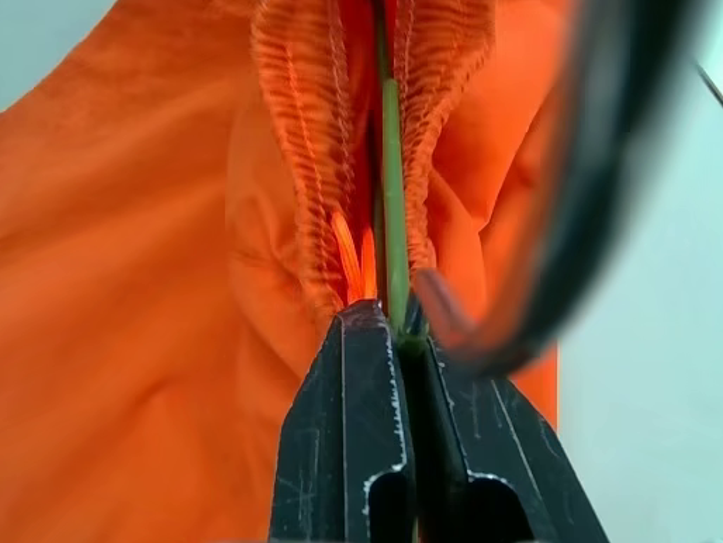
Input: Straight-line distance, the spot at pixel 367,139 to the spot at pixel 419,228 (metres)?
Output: approx. 0.025 m
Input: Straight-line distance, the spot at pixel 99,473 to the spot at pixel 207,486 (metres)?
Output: approx. 0.031 m
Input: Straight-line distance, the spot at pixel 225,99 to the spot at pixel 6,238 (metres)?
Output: approx. 0.091 m
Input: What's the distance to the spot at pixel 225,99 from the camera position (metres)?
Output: approx. 0.210 m
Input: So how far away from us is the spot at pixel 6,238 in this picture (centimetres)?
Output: approx. 18.6 cm
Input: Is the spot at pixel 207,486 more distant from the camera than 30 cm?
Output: no
